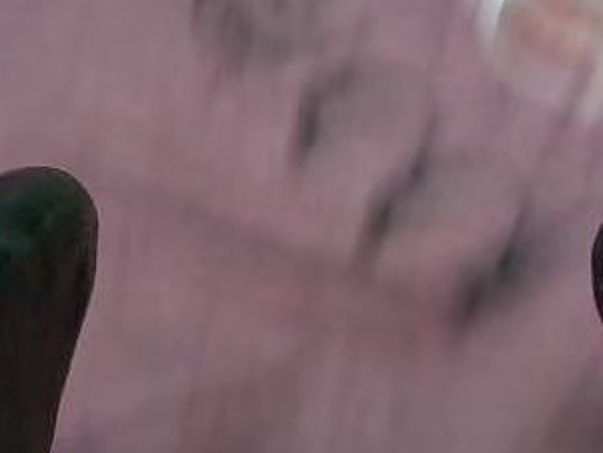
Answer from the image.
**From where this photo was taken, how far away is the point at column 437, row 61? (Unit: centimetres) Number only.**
24.7

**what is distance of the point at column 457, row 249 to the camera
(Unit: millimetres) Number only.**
199

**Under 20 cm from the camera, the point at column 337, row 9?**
no

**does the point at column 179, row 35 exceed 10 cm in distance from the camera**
yes

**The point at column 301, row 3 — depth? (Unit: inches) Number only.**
10.9

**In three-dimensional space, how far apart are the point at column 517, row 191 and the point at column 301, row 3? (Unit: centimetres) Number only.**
11.1

